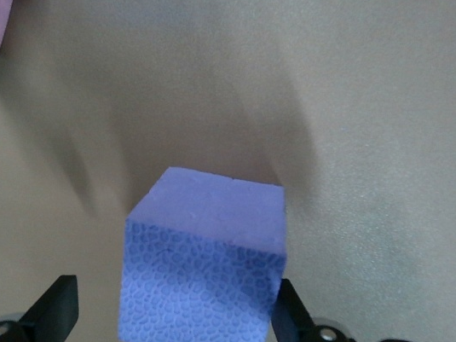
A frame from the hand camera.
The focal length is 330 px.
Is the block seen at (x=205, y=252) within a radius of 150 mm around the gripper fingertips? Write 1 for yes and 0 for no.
1

